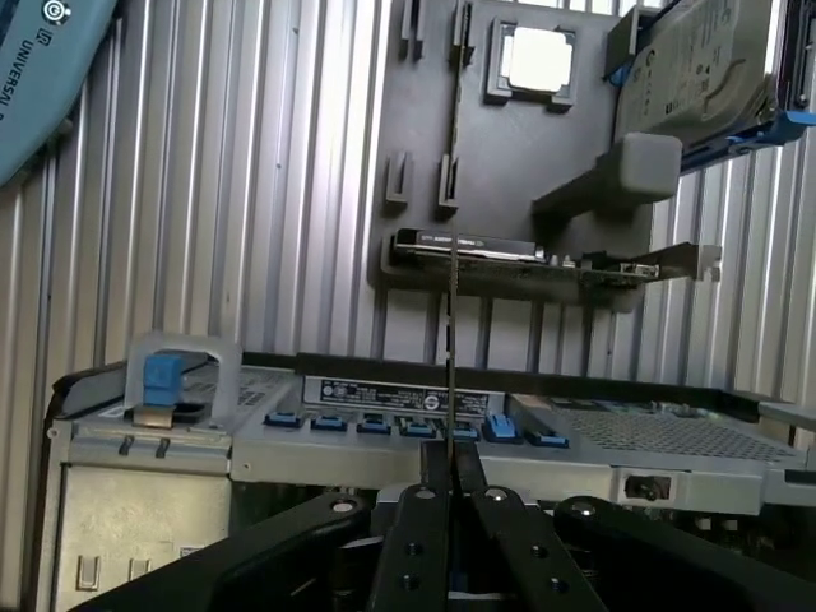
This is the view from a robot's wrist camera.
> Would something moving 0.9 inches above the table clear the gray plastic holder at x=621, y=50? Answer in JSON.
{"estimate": false}
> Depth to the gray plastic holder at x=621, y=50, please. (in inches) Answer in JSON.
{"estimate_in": 13.5}
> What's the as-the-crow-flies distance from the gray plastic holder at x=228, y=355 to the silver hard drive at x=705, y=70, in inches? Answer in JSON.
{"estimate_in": 11.4}
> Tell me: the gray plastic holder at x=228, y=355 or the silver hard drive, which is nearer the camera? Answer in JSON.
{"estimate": "gray plastic holder"}
